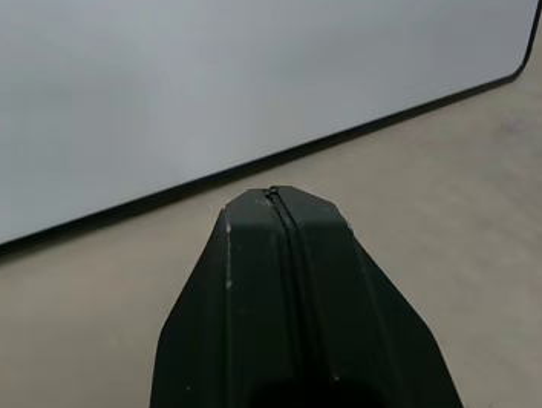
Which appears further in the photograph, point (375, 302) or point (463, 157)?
point (463, 157)

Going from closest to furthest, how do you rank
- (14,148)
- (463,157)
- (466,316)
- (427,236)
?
1. (14,148)
2. (466,316)
3. (427,236)
4. (463,157)

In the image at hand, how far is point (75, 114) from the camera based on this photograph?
157 mm

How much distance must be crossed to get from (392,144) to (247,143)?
0.07m

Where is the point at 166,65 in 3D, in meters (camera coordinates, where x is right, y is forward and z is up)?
(-0.030, 0.170, 0.040)

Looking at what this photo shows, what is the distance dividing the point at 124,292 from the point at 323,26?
0.11 metres

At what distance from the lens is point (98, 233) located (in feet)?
0.60

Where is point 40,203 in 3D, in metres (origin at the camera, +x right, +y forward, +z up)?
(-0.064, 0.163, 0.000)

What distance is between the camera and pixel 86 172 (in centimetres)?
16.9

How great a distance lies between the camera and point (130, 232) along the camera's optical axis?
0.608 ft

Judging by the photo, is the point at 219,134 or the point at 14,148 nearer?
the point at 14,148

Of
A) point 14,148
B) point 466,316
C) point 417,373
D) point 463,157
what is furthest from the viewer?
point 463,157

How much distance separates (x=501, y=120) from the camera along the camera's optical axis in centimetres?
27.9

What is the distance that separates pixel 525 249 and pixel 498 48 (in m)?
0.12

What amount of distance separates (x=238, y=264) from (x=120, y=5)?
0.349 ft

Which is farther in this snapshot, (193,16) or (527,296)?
(527,296)

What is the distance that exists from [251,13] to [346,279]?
13.1 cm

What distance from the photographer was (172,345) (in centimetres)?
6.7

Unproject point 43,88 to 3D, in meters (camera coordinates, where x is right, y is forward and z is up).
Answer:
(-0.058, 0.148, 0.029)

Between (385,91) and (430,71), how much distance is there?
30 millimetres

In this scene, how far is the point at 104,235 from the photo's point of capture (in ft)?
0.60

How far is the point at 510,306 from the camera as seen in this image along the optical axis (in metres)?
0.19

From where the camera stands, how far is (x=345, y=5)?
0.21 meters
